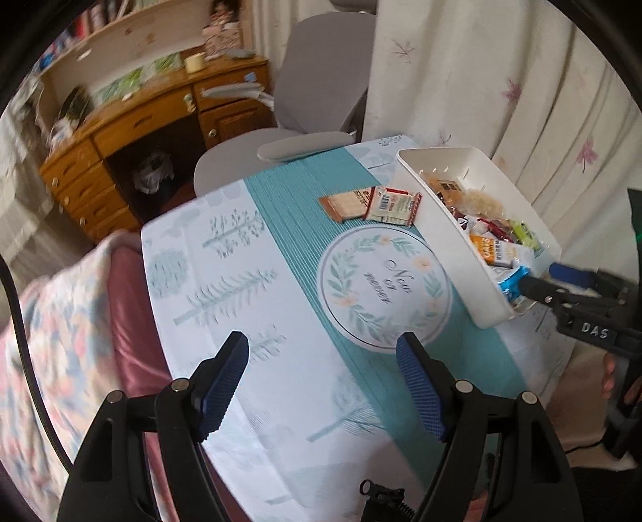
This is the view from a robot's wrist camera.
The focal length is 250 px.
How far apart are the surface at [289, 305] and the surface at [272, 288] in real space, point to point?
=> 3.4 cm
Work out how far the surface at [168, 200] is from the camera's viewpoint.
=> 126.7 cm
How far off is the surface at [235, 417] from whoever took this picture?
=> 24.7 cm
What's the depth to the surface at [298, 131]?
=> 85.8 cm
Say the depth of the surface at [272, 288].
=> 33.2 cm
